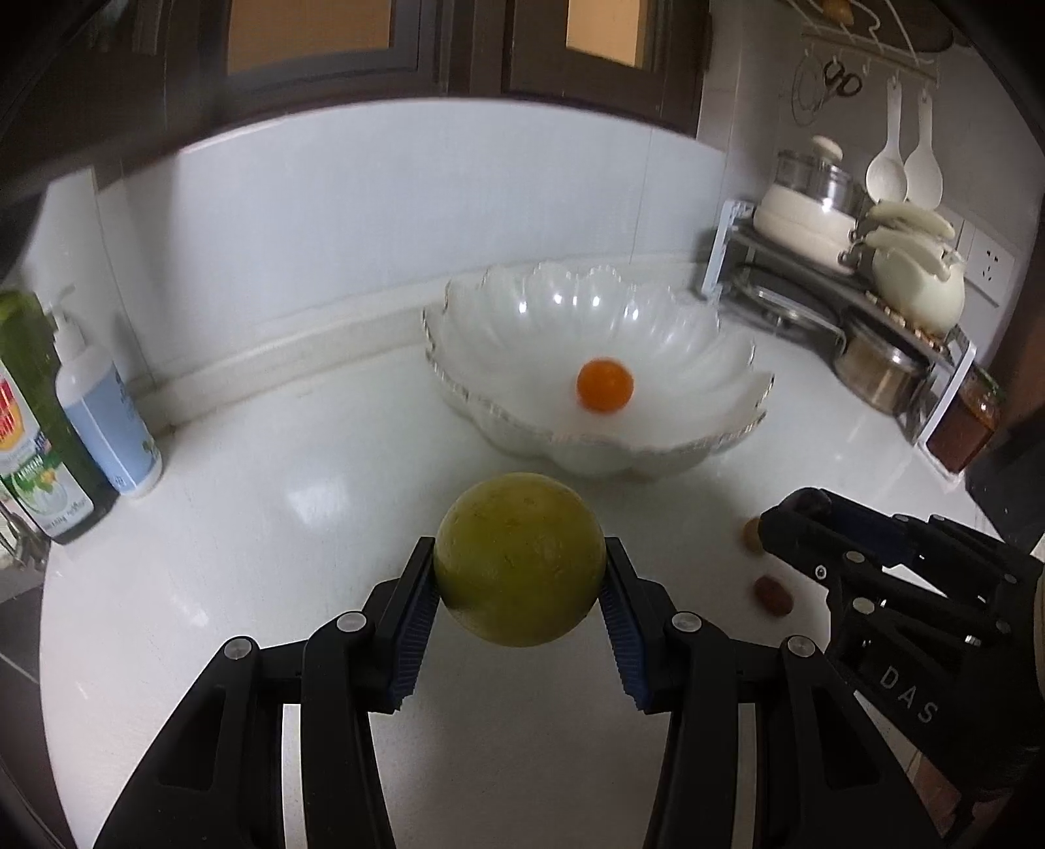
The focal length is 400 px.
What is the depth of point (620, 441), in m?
0.29
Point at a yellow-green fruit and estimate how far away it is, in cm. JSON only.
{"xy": [520, 549], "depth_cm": 8.8}
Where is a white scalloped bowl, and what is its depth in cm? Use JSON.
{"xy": [509, 343], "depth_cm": 37.5}
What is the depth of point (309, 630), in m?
0.18
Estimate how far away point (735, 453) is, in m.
0.31
